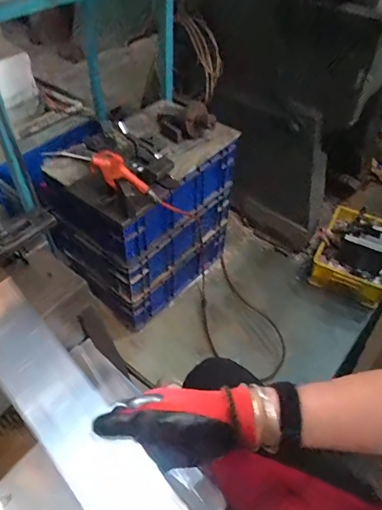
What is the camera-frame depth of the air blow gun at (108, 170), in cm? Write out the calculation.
Edge pixels: (53, 152), (163, 204)
Actual span parallel to the image plane ≈ 26.3 cm
Apparent span = √((163 − 53)² + (204 − 152)²) = 122 px
Focal length ≈ 400 px
Distance = focal length × actual span / apparent span = 400 × 26.3 / 122 = 86.2 cm
